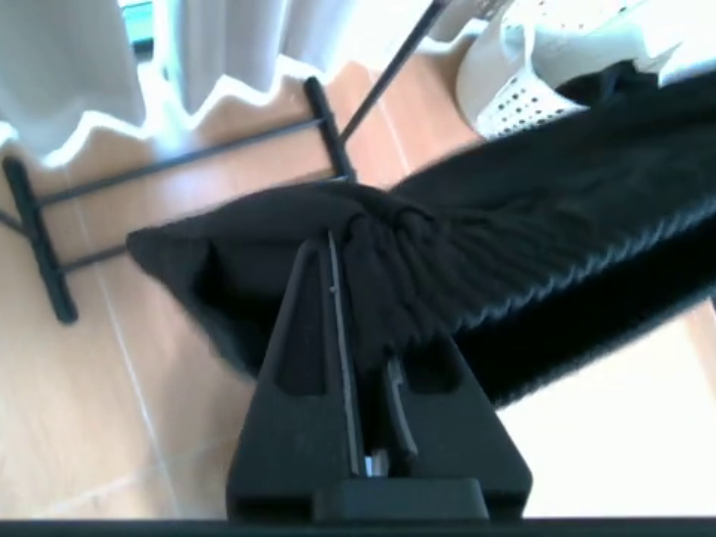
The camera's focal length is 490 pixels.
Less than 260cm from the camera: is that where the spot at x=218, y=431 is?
Yes
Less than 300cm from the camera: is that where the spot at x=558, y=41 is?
Yes
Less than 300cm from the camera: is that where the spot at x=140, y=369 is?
Yes
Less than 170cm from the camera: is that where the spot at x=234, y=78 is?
Yes
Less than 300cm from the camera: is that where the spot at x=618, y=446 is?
Yes
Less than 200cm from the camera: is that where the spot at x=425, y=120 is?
Yes
